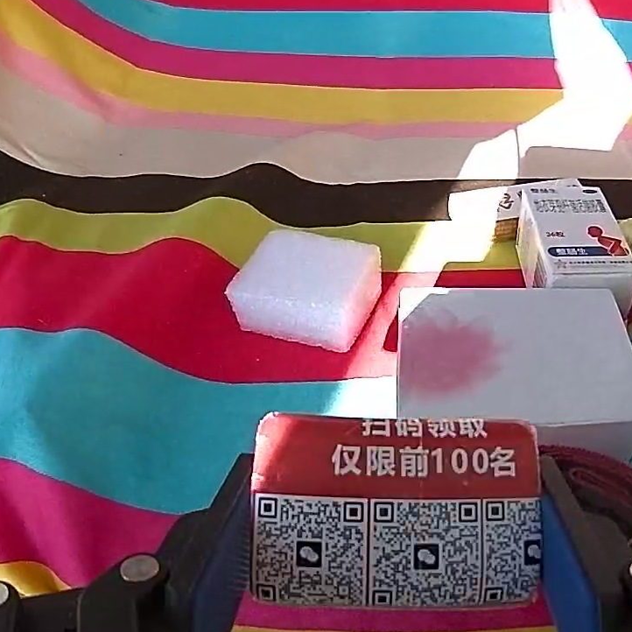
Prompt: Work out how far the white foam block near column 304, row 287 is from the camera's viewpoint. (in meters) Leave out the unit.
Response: 0.227

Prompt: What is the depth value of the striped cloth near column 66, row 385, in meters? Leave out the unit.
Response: 0.178

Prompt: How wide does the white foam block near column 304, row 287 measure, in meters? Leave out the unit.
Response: 0.062

